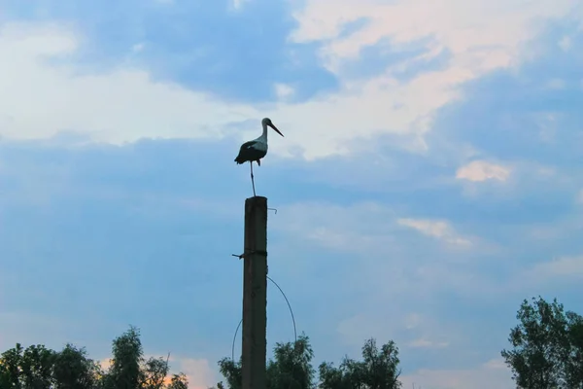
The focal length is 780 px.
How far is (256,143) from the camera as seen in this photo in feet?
36.7

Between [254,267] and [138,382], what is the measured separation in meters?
50.7

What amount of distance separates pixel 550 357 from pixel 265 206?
6584cm

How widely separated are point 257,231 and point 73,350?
54771mm

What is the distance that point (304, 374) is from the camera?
57.8 metres

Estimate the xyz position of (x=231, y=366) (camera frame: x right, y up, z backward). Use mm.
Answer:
(-4392, -12605, -57000)

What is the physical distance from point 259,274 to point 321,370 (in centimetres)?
5635

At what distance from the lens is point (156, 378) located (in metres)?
55.1

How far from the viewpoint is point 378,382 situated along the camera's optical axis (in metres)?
61.0

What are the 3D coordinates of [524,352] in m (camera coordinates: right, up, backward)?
(20.29, -13.77, -67.62)

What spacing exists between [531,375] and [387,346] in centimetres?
1356

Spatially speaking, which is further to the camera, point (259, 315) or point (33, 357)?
point (33, 357)

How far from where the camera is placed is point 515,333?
6881cm

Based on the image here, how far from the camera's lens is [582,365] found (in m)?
66.2

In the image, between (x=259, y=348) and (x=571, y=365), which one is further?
(x=571, y=365)

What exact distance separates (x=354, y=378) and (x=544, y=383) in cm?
1718

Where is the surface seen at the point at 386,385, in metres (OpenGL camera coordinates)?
(7.44, -14.99, -60.88)

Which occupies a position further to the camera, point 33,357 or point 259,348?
point 33,357

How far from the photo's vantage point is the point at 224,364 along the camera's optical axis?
57.8 metres

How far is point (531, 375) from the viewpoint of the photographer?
2598 inches

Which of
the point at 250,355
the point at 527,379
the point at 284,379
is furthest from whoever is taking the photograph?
the point at 527,379

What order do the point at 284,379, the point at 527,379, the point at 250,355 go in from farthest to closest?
the point at 527,379 → the point at 284,379 → the point at 250,355

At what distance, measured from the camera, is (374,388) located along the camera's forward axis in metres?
61.2
